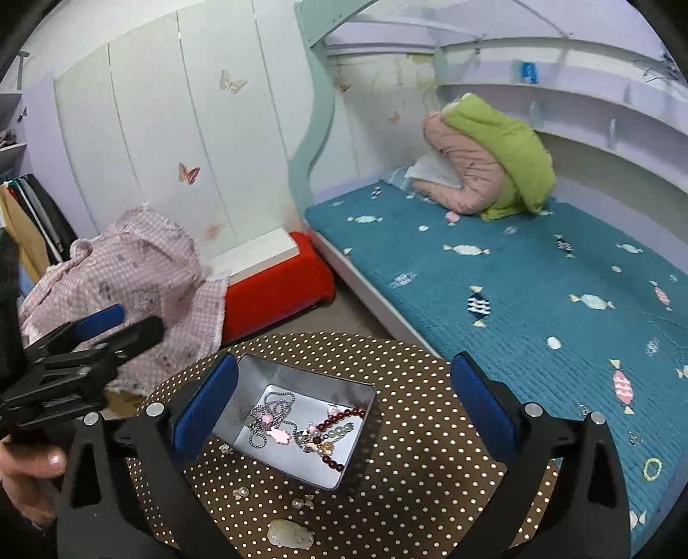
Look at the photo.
**Of the shiny metal tin located at [262, 370] and the round brown polka-dot table located at [422, 452], which has the smaller depth?**
The round brown polka-dot table.

**the depth at the teal candy-print cover located at [538, 280]?**
27.0 inches.

**I want the depth gap: how far behind pixel [347, 505] is pixel [305, 423]?**
3.0 inches.

**In the actual world, the round brown polka-dot table located at [422, 452] is how far from the teal candy-print cover located at [538, 280]?**
29.5 inches.

**How much further from the camera does pixel [302, 330] appear to be than pixel [437, 232]?**
12.2 inches.

